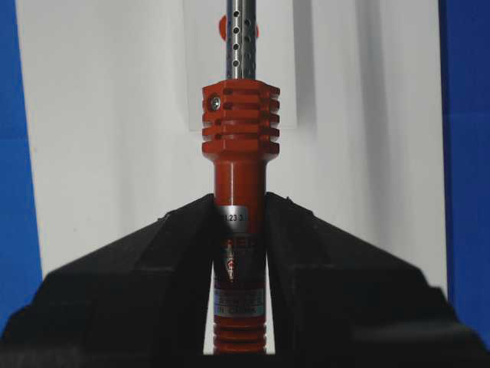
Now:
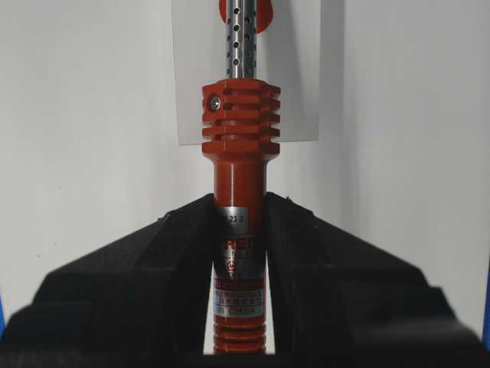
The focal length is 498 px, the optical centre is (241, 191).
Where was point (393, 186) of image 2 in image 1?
[361, 170]
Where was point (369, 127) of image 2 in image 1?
[338, 123]
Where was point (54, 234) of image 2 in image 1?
[89, 212]
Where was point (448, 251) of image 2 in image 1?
[409, 223]
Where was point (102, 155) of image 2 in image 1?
[129, 147]
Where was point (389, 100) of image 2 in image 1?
[352, 102]
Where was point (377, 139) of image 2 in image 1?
[345, 132]
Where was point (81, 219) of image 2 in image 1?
[111, 200]
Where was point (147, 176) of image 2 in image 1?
[164, 164]
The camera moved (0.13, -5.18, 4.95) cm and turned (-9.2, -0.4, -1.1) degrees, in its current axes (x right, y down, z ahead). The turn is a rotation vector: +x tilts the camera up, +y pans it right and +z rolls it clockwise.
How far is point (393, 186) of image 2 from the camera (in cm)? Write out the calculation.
Same point in image 1: (361, 170)
Lens distortion: small
Without the rotation = (361, 170) rotated by (9.2, 0.4, 1.1) degrees = (368, 91)
Parallax in y = 91 - 186 = -95 px
Pixels from centre = 91 - 191 = -100 px
Depth = (focal length * move down - pixels from centre * move ahead) / parallax = (498 * (-5.18) - (-100) * 4.95) / (-95) = (-2579.64 - (-495)) / (-95) = -2084.64 / (-95) = 21.9 cm
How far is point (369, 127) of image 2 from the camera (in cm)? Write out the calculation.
Same point in image 1: (338, 123)
Lens distortion: small
Without the rotation = (338, 123) rotated by (9.2, 0.4, 1.1) degrees = (347, 41)
Parallax in y = 41 - 127 = -86 px
Pixels from centre = 41 - 191 = -150 px
Depth = (focal length * move down - pixels from centre * move ahead) / parallax = (498 * (-5.18) - (-150) * 4.95) / (-86) = (-2579.64 - (-742.5)) / (-86) = -1837.14 / (-86) = 21.4 cm
